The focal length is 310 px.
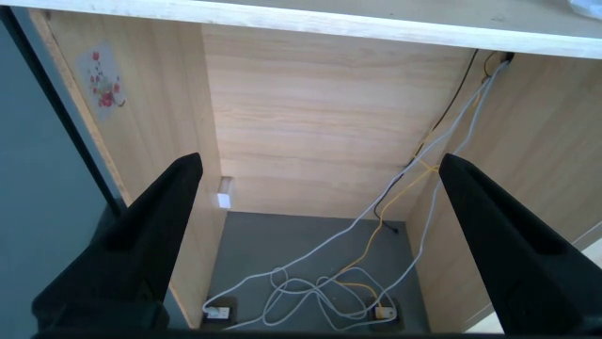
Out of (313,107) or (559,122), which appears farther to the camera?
(313,107)

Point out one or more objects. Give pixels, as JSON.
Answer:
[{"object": "cables", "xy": [320, 292]}]

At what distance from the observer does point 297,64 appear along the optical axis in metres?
0.821

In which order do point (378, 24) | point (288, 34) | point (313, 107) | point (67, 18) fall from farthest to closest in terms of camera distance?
point (313, 107), point (288, 34), point (67, 18), point (378, 24)

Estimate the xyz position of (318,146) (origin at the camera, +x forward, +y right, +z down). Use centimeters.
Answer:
(102.4, 6.1, -11.2)

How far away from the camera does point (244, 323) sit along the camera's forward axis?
40.34 inches

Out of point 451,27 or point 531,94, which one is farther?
point 531,94

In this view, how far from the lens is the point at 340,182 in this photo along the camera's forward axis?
1.143m

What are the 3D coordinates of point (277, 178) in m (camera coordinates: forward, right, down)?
(1.127, -0.075, -0.010)

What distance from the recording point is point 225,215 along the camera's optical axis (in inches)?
47.87

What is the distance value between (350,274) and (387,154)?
0.443 metres

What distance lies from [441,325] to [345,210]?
49.5 cm

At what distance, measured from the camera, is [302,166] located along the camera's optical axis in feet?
3.559

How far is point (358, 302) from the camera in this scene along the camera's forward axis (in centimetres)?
109.0

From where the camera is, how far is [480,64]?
31.80 inches

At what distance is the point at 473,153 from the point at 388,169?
280 mm

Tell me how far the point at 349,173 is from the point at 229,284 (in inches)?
21.98

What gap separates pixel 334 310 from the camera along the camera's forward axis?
1067 mm
